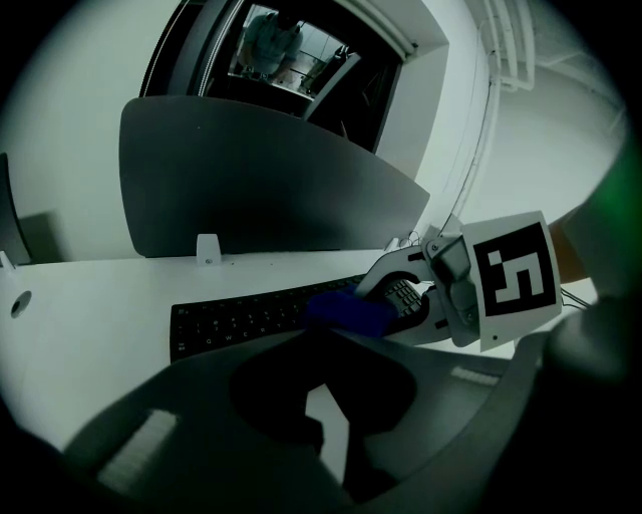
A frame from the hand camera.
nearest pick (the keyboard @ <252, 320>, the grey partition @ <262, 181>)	the keyboard
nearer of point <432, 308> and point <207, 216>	point <432, 308>
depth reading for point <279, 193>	24.3 cm
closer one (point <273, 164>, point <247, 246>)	point <273, 164>
